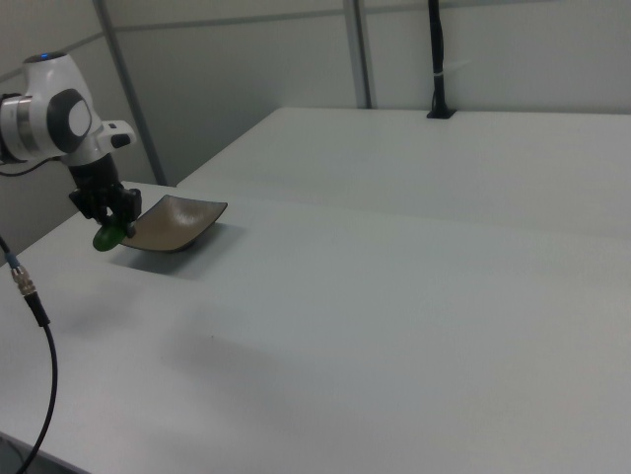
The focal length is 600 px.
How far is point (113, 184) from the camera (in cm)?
107.2
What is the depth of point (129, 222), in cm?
112.7
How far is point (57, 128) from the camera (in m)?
0.882
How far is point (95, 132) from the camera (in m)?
1.005
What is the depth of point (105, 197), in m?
1.083
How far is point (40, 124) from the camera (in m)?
0.874
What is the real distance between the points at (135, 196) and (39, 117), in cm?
24.8
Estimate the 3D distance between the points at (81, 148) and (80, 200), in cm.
15.0
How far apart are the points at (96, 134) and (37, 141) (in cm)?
13.5
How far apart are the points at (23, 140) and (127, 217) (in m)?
0.271
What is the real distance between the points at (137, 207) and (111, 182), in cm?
7.3
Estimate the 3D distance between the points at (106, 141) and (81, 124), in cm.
9.9
